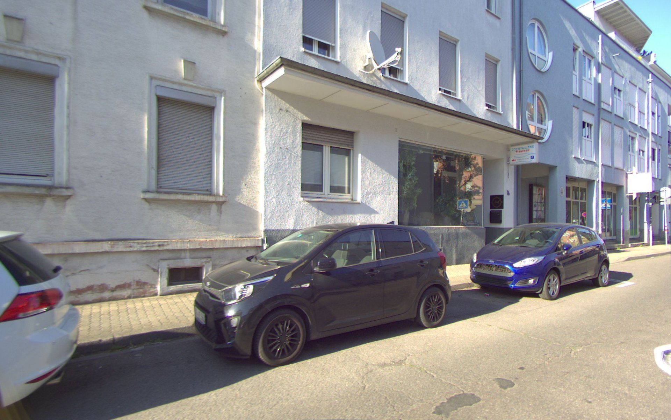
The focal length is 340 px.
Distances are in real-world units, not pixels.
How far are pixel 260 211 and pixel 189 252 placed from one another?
61.3 inches

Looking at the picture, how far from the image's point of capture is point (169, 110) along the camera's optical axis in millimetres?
6367

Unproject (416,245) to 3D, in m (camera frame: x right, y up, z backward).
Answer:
(1.13, -0.45, -4.95)

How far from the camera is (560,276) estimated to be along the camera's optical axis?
7169 millimetres

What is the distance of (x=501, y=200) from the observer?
12.4m

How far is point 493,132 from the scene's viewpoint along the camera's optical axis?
1117 cm

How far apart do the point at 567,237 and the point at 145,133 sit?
32.3 ft

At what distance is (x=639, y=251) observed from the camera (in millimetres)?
15506

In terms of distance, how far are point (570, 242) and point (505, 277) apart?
213 centimetres

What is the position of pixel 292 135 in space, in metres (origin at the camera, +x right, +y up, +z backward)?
(-1.00, 1.63, -7.55)

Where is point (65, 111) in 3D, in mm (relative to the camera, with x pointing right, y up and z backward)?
(-4259, 1524, -5382)

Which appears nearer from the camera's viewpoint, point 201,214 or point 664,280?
point 201,214

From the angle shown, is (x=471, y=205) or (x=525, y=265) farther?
(x=471, y=205)

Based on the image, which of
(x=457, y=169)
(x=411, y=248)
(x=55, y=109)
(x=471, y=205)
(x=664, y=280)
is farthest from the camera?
(x=457, y=169)

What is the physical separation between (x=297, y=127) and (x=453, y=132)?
5520 millimetres

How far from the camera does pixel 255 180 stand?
7158mm

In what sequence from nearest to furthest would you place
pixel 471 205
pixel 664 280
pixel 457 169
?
pixel 664 280, pixel 471 205, pixel 457 169

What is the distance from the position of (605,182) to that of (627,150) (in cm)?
255

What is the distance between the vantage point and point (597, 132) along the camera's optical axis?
17.8m

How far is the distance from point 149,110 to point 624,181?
2371cm

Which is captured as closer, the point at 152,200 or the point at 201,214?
the point at 152,200

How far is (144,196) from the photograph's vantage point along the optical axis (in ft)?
19.7

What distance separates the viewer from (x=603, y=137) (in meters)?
18.2
